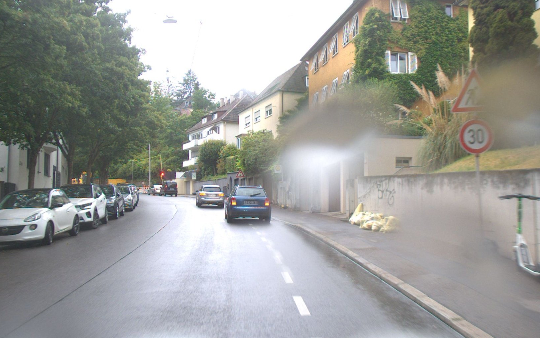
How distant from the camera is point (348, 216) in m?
20.9

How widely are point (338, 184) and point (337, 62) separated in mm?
16878

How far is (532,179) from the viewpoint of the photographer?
28.4 ft

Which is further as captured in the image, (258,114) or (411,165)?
(258,114)

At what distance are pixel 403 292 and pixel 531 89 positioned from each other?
13.9m

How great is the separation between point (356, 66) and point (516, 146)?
19613 millimetres

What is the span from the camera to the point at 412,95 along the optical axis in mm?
33610

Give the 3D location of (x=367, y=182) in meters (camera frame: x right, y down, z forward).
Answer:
(3.40, 0.46, 18.67)

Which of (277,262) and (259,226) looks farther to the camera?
(259,226)

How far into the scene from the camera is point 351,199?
68.4 feet

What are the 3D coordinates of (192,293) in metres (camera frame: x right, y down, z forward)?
(-1.07, 1.64, 7.40)

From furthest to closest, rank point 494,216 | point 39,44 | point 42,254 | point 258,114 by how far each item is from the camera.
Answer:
point 258,114, point 39,44, point 42,254, point 494,216

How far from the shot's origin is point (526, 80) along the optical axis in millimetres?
19244

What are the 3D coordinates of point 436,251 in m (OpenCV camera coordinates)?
(3.17, 1.50, 10.16)

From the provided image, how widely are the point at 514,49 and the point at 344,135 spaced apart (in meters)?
10.5

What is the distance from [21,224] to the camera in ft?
45.1

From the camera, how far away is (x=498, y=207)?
9698 mm

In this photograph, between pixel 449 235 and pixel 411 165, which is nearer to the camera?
pixel 449 235

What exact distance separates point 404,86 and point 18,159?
917 inches

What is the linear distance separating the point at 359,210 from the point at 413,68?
17.9 m

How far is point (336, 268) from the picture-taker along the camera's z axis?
378 inches

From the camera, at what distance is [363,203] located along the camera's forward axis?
19020mm

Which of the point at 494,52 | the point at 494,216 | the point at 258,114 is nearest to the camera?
the point at 494,216
